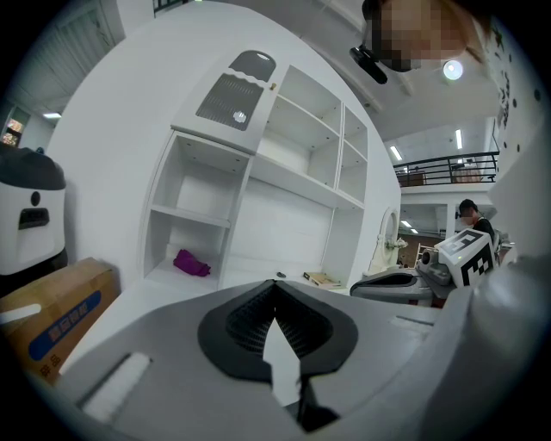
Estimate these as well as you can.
Do you have the purple cloth in sight? (yes/no) yes
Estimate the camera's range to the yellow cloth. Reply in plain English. The camera can't see the yellow cloth from here.
